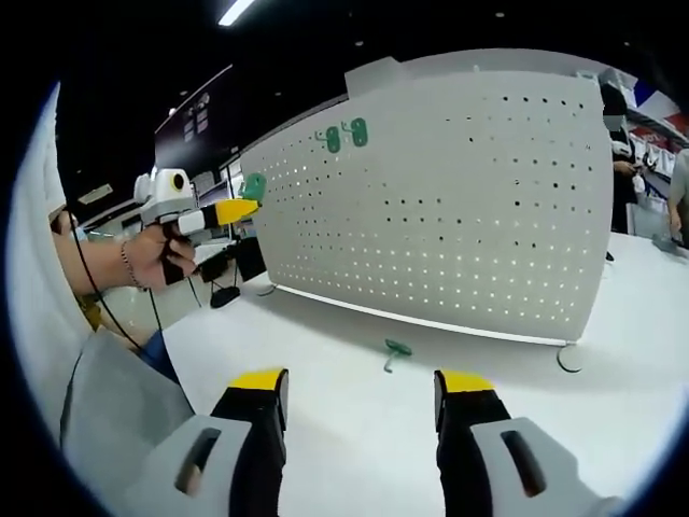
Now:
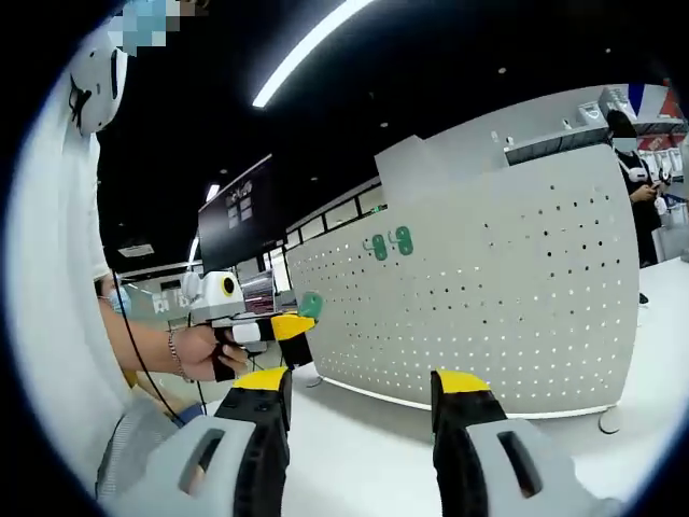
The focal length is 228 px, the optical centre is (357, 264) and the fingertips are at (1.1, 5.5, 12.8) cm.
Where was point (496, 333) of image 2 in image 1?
[452, 234]
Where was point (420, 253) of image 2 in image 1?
[374, 145]
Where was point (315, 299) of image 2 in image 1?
[259, 181]
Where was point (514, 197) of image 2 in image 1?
[481, 98]
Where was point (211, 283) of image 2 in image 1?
[161, 181]
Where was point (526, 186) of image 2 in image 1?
[496, 91]
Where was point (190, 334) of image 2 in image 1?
[139, 237]
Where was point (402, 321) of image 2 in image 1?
[353, 217]
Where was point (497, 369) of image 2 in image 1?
[452, 275]
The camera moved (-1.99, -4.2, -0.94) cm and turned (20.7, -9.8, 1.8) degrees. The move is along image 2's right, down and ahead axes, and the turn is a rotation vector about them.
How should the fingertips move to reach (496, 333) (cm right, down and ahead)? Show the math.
Match in image 1: (452, 234)
Lens distortion: too large to triangulate
Depth by eye ≈ 26.4 cm
Right of the camera ≈ 19.3 cm
Down from the camera ≈ 9.5 cm
Offset = (right, down, depth) - fingertips = (19.3, 9.5, 26.4) - (1.1, 5.5, 12.8) = (18.2, 4.0, 13.6) cm
Between the fingers? no
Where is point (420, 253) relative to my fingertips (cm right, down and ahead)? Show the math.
Match in image 1: (374, 145)
Lens distortion: too large to triangulate
Depth by eye ≈ 33.4 cm
Right of the camera ≈ 9.4 cm
Down from the camera ≈ -1.7 cm
Offset = (right, down, depth) - fingertips = (9.4, -1.7, 33.4) - (1.1, 5.5, 12.8) = (8.3, -7.2, 20.6) cm
Between the fingers? no
